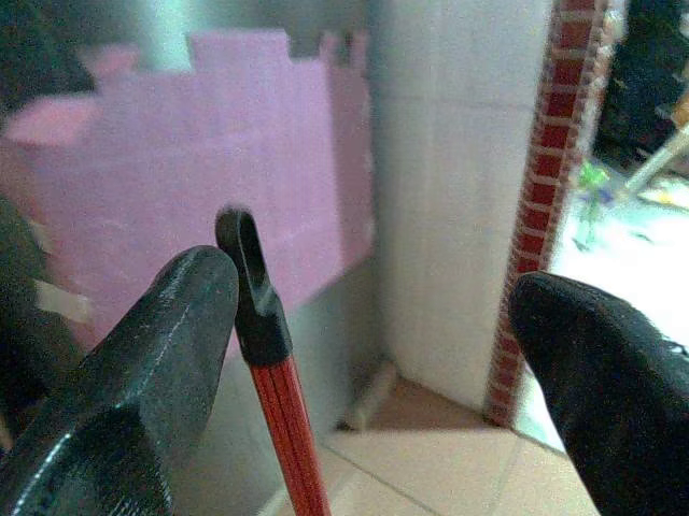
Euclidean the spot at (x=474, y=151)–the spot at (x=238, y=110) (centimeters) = 46.9
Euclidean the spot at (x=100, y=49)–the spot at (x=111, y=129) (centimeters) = 7.1
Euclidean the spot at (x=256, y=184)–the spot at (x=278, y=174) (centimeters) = 4.3
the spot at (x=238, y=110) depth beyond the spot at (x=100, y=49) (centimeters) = 14.2
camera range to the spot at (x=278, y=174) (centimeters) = 62.8
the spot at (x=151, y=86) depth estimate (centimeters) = 44.7
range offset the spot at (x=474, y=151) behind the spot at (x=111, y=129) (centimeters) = 40.2
